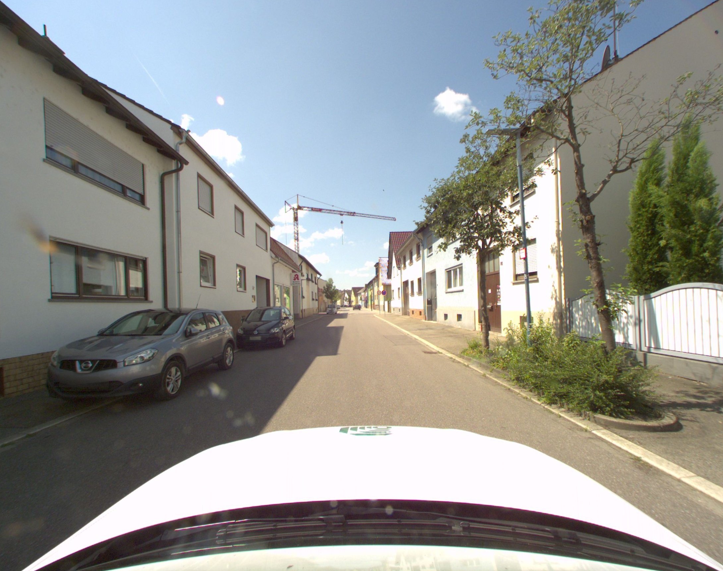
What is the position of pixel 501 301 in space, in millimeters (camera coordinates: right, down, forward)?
(5621, 640, 12877)

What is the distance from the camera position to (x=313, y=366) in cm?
797

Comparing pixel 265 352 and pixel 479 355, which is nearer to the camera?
pixel 479 355

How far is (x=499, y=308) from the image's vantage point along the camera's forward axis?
13177mm

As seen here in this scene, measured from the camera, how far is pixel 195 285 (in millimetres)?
11972

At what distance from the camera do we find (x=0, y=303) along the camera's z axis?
559cm

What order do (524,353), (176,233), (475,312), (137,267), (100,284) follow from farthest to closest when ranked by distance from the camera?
(475,312)
(176,233)
(137,267)
(100,284)
(524,353)

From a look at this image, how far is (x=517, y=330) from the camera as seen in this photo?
20.8 ft

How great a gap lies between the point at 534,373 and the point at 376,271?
68351mm

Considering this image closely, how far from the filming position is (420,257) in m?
25.7

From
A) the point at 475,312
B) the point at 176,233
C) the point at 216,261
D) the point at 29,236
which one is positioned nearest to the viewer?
the point at 29,236

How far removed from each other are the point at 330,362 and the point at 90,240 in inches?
252

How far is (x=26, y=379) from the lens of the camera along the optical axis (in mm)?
5882

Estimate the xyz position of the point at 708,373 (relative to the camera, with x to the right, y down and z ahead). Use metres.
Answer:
(5.52, 1.39, 5.04)

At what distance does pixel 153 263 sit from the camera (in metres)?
9.95

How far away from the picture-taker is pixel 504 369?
628cm

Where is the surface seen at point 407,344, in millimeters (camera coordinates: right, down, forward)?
(1687, 2185, 11744)

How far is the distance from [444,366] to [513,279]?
226 inches

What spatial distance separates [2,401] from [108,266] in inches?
165

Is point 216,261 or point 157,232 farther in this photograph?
point 216,261

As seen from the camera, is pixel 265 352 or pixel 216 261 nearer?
pixel 265 352

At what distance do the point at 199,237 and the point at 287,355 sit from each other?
20.1 ft

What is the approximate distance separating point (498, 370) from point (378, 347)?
5250 mm
